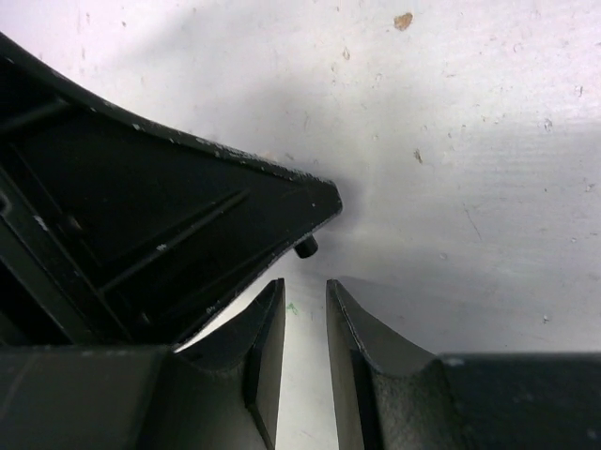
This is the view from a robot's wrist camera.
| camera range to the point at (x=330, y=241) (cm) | 15.5 |
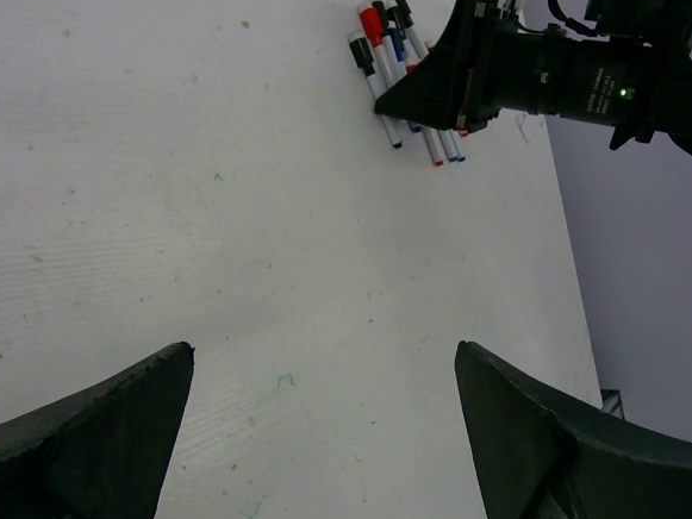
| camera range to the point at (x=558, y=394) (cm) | 9.7 |
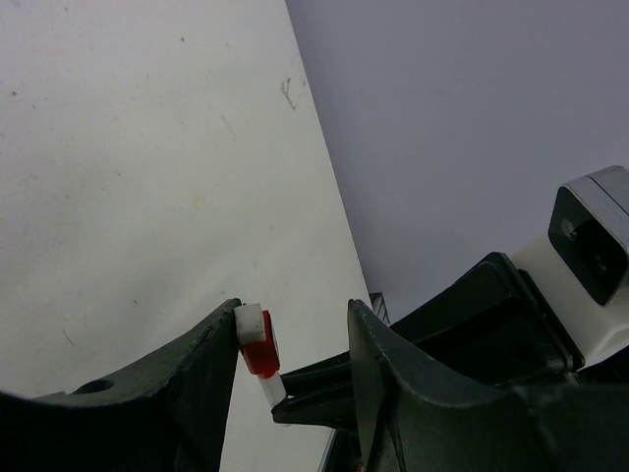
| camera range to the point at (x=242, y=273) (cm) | 39.6 |
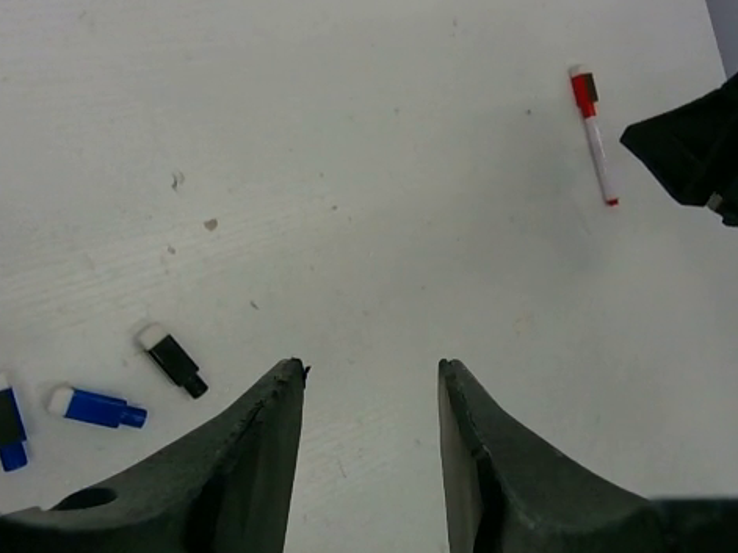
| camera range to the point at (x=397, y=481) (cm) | 35.7 |
